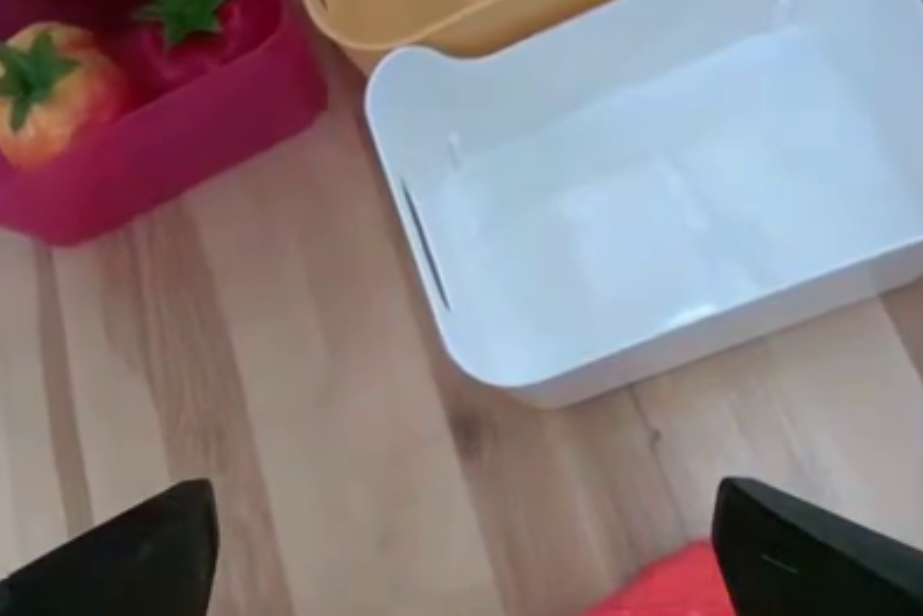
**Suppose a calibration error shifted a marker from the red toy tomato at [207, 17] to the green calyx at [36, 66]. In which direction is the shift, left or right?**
left

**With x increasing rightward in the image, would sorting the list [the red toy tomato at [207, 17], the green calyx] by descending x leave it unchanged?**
yes

